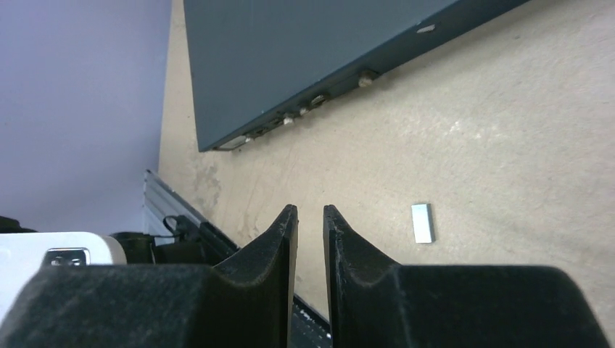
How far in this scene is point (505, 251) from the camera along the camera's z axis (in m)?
0.191

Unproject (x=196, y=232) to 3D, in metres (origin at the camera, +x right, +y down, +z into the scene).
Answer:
(-0.178, 0.081, 0.478)

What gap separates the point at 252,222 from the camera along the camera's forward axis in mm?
390

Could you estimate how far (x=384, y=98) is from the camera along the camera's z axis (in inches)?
9.82

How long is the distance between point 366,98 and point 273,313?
0.746 feet

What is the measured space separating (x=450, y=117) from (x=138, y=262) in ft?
1.206

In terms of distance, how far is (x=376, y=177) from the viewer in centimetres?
25.7

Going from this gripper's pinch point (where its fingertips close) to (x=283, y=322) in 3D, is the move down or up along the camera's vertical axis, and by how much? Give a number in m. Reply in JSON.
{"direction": "down", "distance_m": 0.020}

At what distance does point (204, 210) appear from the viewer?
1.579 feet

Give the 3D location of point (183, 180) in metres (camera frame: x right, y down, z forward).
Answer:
(-0.223, 0.003, 0.538)

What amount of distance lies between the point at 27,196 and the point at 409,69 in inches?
25.21

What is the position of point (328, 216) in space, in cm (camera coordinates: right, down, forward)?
(0.6, 1.5, 12.7)

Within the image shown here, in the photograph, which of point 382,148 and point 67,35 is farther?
point 67,35

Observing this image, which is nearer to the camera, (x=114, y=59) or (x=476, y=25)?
(x=476, y=25)

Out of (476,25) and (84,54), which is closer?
(476,25)

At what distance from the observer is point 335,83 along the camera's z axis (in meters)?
0.248

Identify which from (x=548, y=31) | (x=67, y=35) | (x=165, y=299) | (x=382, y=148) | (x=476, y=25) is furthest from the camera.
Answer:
(x=67, y=35)

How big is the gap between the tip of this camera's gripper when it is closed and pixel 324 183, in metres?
0.150

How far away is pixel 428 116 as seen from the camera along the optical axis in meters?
0.224

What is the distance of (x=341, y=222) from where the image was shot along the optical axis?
0.394 feet

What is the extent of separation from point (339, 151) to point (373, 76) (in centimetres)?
7.2

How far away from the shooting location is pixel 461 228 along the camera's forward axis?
0.210m

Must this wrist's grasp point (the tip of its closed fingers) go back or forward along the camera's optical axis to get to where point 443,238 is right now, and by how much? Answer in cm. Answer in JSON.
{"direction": "forward", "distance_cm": 6.9}

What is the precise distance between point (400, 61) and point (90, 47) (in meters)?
0.552

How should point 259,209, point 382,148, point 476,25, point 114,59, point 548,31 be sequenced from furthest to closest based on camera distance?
point 114,59 → point 259,209 → point 382,148 → point 476,25 → point 548,31

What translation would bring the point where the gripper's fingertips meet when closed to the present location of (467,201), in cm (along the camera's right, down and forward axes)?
(10.3, 0.0, 5.7)

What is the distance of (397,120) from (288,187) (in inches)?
5.62
